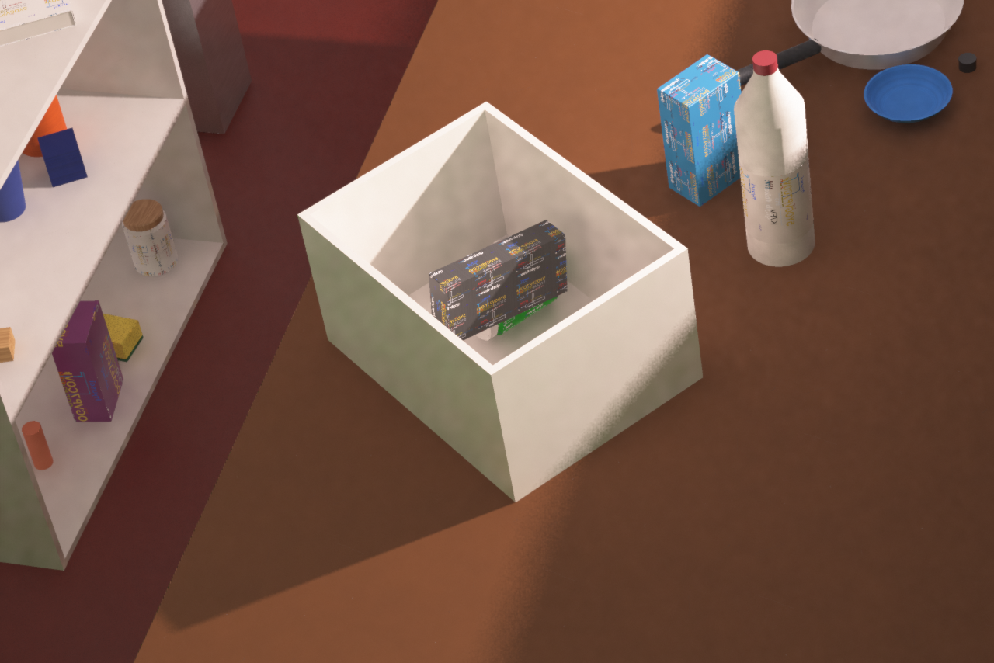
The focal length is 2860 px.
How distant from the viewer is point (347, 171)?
4959 mm

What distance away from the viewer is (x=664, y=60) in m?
4.038

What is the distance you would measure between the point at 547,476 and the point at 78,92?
152.3cm

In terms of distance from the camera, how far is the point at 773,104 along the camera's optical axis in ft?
11.594

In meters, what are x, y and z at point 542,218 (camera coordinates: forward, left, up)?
(3.695, -0.059, 0.146)

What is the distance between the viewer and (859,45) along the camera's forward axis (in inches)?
157.38

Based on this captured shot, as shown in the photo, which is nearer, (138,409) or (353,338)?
(353,338)

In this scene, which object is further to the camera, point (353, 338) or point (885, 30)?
point (885, 30)

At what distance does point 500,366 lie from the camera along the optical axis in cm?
332.5

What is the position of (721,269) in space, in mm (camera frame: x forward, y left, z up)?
(3713, -292, 80)

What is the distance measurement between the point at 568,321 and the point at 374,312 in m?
0.285

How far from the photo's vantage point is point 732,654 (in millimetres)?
3253

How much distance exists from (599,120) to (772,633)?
95.8 centimetres

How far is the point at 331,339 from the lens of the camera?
3.705 metres

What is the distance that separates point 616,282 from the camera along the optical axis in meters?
3.614

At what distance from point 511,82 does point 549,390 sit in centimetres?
77.7

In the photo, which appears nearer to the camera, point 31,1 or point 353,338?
point 353,338
